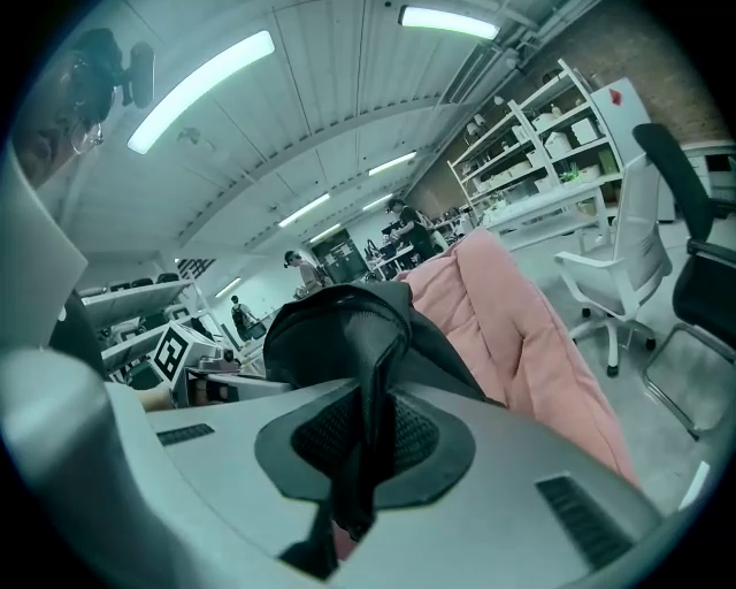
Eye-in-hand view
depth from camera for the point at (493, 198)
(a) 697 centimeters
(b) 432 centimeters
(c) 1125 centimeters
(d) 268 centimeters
(d) 268 centimeters
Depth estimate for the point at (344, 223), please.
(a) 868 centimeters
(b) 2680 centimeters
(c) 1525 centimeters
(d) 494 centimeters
(d) 494 centimeters
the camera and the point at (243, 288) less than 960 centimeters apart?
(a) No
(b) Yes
(b) Yes
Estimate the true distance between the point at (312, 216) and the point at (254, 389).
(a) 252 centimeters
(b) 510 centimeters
(b) 510 centimeters
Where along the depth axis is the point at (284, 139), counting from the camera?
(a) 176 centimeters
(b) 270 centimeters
(a) 176 centimeters
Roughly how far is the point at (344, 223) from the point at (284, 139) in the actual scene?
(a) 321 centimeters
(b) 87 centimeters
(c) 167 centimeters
(a) 321 centimeters
